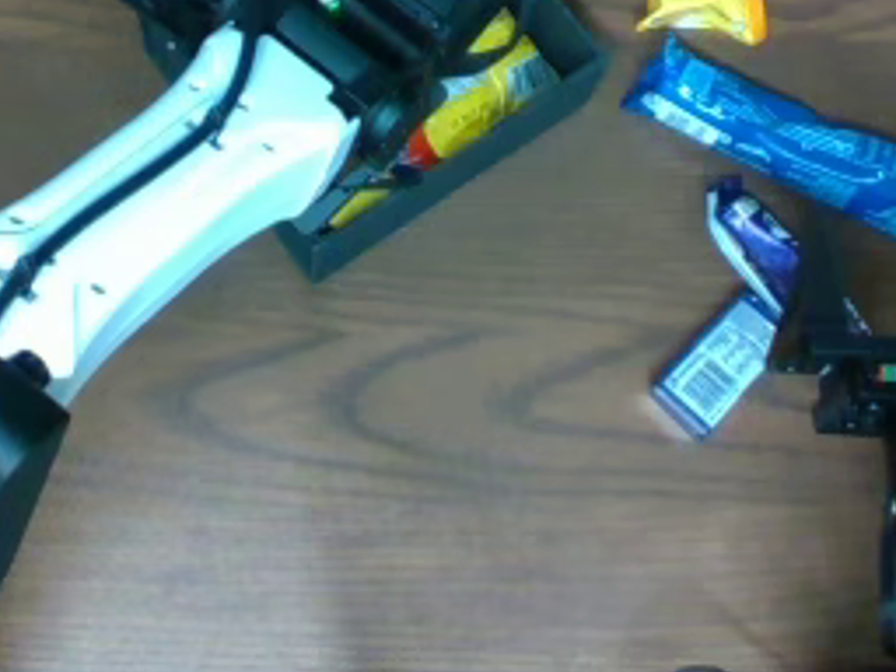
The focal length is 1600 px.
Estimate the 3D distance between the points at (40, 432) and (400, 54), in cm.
22.6
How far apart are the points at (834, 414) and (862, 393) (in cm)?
3.3
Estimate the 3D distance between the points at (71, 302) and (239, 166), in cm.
8.7
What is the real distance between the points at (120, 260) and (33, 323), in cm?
4.0
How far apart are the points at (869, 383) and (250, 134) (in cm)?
31.1
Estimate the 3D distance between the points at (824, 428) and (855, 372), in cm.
5.6
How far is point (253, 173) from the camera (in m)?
0.55
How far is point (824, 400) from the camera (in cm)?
73.1
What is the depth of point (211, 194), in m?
0.53
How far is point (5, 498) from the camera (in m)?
0.45
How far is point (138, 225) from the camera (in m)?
0.51
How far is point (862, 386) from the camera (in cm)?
68.7
